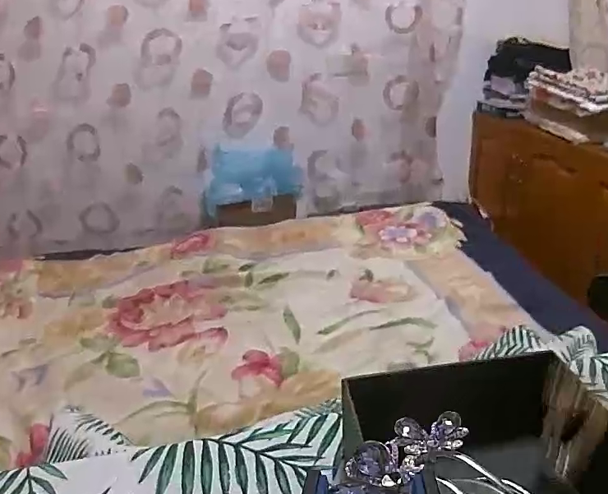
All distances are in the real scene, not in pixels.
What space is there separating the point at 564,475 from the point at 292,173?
1.84 meters

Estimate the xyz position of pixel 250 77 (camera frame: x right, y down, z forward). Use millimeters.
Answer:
(-223, -678, 1931)

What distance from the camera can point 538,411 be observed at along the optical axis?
0.27m

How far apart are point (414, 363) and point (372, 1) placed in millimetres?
1608

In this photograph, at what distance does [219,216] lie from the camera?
6.232ft

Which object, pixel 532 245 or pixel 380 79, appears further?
pixel 380 79

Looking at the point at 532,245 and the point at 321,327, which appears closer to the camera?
the point at 321,327

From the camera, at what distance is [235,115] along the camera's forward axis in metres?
1.97

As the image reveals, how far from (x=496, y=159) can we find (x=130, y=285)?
5.152 feet

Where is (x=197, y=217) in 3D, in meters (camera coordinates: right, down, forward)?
(-0.437, -0.131, 2.058)

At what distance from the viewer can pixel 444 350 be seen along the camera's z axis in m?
0.84

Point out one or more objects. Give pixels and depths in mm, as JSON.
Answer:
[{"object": "open black jewelry box", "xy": [447, 393], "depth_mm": 260}, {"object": "floral bedspread", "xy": [225, 311], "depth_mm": 1031}]

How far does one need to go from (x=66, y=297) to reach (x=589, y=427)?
1.17 metres

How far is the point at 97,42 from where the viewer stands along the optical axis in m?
1.72

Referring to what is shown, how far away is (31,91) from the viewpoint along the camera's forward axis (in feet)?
5.59

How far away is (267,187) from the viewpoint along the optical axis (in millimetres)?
1964

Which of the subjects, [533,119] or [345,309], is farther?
[533,119]

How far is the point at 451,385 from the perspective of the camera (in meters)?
0.26
